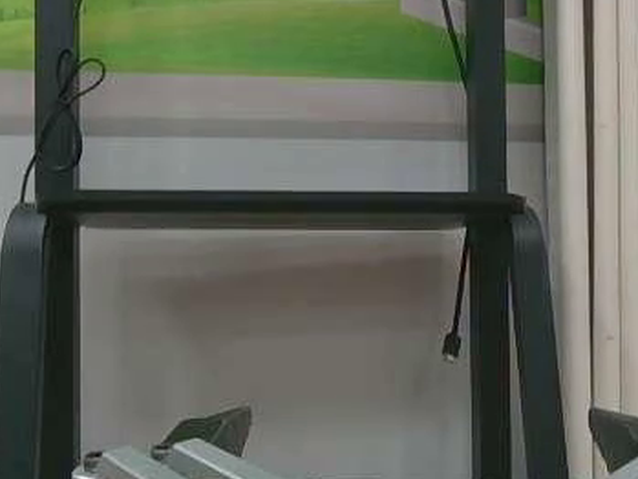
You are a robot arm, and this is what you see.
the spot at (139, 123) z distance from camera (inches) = 38.7
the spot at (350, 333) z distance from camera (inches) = 38.9
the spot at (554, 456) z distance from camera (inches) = 28.2
